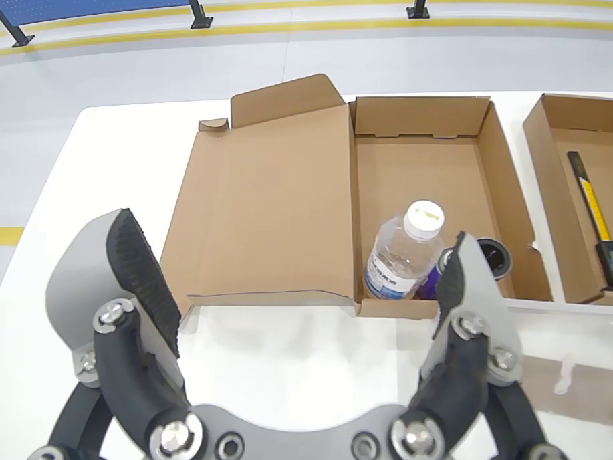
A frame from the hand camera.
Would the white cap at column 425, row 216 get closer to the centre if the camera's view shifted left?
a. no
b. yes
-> a. no
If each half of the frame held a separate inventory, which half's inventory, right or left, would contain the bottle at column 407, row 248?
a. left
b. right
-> b. right
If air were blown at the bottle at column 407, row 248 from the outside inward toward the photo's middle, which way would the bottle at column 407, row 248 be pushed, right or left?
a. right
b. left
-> b. left
